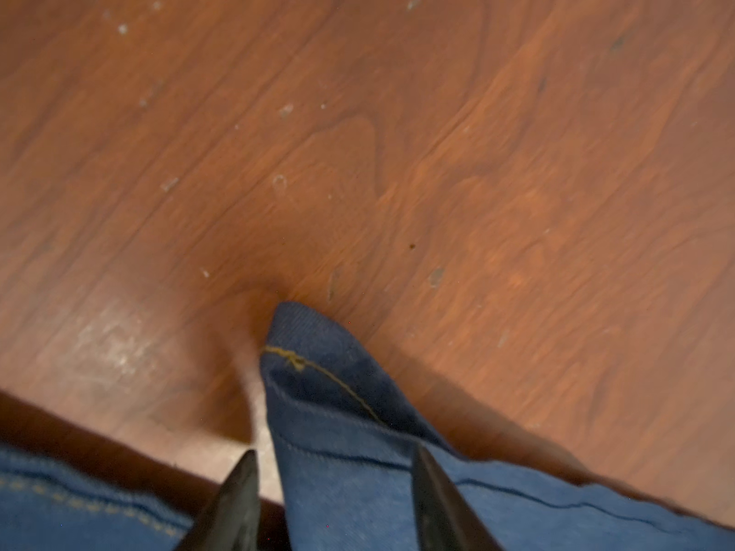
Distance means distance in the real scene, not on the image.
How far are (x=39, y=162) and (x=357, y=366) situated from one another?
3.61 inches

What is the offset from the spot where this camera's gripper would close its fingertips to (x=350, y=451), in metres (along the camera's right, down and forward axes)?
(0.004, 0.001, 0.008)

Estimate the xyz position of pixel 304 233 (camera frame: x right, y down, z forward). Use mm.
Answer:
(-18, -11, 86)

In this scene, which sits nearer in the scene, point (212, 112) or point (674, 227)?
point (212, 112)

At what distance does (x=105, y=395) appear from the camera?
0.247ft

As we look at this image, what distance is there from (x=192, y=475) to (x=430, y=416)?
0.086m

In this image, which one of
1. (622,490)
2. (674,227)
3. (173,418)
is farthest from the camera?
(622,490)

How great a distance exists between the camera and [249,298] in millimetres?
84

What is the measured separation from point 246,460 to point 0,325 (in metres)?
0.066

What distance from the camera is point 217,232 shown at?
77 mm

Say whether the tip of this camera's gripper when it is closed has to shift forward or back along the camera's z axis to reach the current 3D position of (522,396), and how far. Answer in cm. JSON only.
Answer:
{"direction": "forward", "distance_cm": 5.1}

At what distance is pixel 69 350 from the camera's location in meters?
0.070

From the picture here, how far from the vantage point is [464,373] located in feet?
0.411

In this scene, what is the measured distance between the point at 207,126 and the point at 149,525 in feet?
0.360

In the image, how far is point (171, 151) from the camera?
6.9 cm

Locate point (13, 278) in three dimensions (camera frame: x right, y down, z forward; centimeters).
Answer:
(-8.0, 0.1, 6.2)

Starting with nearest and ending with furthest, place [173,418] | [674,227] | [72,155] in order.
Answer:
[72,155] → [173,418] → [674,227]

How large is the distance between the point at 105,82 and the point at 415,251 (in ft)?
0.288

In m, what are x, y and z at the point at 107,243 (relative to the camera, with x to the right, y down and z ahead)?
(-0.062, -0.007, 0.068)

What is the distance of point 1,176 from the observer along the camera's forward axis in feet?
0.190

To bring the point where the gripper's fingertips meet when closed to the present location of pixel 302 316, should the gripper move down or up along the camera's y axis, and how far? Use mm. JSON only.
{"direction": "up", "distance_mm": 42}

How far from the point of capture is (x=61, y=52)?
5.8 cm

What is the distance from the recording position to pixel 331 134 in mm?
83

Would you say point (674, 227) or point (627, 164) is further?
point (674, 227)

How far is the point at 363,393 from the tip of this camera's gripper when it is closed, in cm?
2.0

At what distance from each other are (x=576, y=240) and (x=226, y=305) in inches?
5.17

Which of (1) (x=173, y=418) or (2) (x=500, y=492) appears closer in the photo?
(1) (x=173, y=418)
